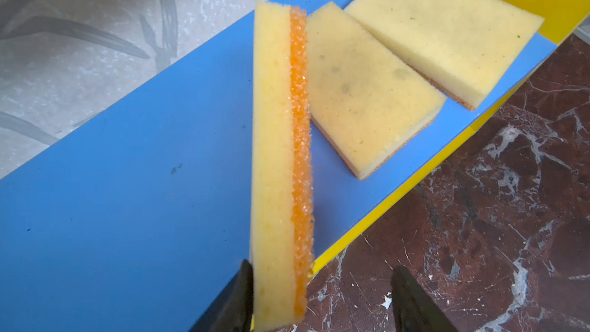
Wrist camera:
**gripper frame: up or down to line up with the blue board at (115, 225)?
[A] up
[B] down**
[B]

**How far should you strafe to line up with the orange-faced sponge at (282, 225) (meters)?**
left 0.014 m

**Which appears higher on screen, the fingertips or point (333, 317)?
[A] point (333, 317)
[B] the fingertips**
[B]

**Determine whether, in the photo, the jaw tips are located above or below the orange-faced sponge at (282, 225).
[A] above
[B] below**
[B]

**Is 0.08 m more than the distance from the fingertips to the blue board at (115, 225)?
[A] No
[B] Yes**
[A]

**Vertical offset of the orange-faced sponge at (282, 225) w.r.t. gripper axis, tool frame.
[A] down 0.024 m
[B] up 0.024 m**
[B]

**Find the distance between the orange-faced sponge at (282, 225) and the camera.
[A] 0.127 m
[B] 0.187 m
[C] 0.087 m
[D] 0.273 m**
[C]

